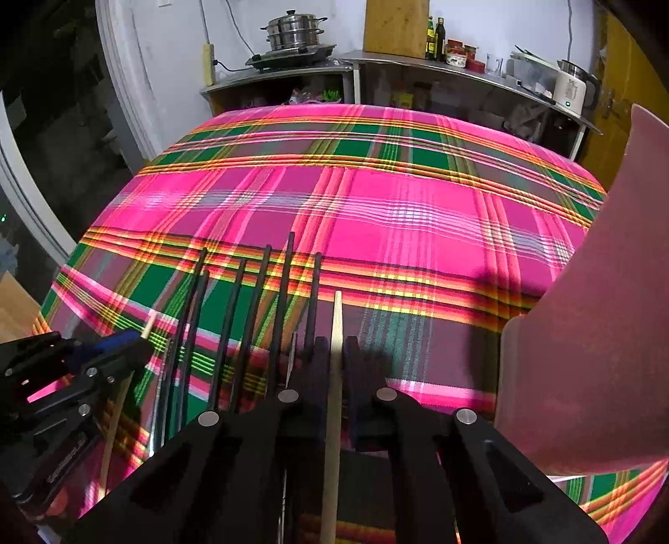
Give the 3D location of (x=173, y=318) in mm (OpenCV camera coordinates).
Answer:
(-107, 25, 147)

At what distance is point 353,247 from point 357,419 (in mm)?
115

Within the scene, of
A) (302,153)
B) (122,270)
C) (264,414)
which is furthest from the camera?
(302,153)

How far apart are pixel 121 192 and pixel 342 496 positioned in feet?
1.430

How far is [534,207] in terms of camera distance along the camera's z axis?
18.7 centimetres

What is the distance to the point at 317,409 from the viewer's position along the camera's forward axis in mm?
76

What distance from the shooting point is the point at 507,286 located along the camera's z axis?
0.462 ft

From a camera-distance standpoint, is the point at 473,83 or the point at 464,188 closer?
the point at 464,188

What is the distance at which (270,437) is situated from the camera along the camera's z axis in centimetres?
6.2

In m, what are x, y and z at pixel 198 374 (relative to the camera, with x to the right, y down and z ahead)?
(-0.077, 0.053, 0.126)

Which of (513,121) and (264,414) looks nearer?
(264,414)

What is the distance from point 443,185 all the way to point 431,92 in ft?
3.995

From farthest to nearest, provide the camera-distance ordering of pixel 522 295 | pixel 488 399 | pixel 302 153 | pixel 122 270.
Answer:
pixel 302 153, pixel 122 270, pixel 522 295, pixel 488 399

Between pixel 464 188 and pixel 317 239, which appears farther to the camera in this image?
pixel 464 188

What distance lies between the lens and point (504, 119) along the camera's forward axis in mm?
902

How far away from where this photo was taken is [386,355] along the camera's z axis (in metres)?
0.125

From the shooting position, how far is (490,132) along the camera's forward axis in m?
0.304

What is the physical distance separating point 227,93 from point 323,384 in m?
1.469

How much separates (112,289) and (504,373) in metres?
0.299

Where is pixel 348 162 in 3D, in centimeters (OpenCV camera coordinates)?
(1.5, -11.6, 23.2)

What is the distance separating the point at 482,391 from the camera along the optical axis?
108mm

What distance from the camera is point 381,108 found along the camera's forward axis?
34.5cm

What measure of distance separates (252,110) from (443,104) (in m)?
1.089
